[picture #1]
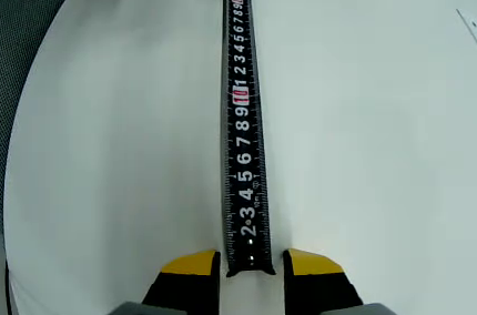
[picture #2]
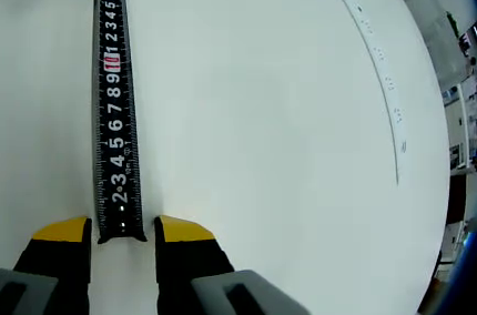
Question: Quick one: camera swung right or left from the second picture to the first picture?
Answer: Left

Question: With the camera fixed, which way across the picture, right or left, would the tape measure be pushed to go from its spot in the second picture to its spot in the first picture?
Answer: Right

